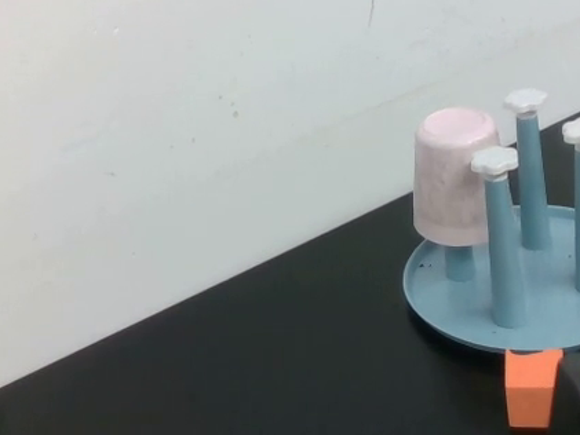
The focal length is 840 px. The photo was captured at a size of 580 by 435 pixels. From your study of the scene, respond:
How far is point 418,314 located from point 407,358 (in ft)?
0.16

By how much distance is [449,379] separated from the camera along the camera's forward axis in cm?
60.1

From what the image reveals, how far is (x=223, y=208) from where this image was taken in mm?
746

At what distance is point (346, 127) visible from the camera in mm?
785

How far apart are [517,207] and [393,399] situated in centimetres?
25.8

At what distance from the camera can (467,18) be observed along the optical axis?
813 mm

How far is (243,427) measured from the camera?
0.59m

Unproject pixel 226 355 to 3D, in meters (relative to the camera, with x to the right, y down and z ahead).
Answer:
(-0.050, 0.110, 0.668)

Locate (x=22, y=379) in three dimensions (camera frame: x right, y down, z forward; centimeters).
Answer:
(-21.7, 13.2, 69.0)

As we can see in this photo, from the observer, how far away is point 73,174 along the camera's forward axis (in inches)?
25.97

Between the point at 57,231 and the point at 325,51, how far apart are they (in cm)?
27.8

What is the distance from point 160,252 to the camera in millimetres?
729

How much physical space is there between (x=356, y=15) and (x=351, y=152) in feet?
0.43

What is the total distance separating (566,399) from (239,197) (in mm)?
648

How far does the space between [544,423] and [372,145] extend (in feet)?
1.12

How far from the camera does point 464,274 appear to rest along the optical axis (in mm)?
699

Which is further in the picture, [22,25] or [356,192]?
[356,192]

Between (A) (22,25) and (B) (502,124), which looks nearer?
(A) (22,25)

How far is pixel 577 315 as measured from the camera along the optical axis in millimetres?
640

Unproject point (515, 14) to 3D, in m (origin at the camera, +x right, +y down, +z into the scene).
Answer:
(0.228, -0.206, 0.845)
